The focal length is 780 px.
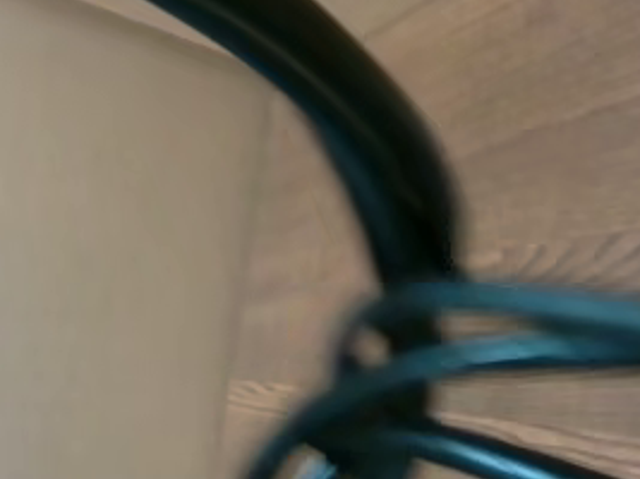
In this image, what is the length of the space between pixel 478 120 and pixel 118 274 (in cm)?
48.5

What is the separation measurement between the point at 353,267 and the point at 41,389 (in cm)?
39.1

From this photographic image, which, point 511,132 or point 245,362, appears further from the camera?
point 245,362

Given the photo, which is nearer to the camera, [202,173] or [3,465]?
[3,465]

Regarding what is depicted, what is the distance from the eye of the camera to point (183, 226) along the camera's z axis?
3.181ft

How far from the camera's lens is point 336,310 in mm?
768

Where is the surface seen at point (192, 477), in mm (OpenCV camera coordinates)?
(-156, 291, 939)

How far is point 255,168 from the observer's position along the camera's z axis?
3.365 ft

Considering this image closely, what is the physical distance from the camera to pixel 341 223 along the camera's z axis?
2.625 ft

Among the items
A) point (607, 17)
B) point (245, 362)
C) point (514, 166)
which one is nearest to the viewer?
point (607, 17)

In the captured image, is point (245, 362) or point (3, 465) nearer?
point (3, 465)

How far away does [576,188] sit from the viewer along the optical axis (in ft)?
1.734

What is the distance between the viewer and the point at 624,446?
45.2 centimetres

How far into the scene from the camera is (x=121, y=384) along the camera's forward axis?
909 mm

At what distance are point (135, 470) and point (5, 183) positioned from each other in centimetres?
36.8

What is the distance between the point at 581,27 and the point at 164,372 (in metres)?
0.617

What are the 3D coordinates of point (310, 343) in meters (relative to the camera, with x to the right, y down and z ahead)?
(-0.011, 0.107, 0.803)

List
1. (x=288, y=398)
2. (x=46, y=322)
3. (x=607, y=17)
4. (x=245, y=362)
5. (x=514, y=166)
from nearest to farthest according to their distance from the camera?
(x=607, y=17)
(x=514, y=166)
(x=288, y=398)
(x=46, y=322)
(x=245, y=362)

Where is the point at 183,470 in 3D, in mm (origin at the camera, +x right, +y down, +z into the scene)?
(-167, 281, 936)

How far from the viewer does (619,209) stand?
0.492 m

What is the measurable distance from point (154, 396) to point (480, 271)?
1.610ft

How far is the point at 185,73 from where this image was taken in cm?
99.4

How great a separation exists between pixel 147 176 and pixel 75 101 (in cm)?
12.2
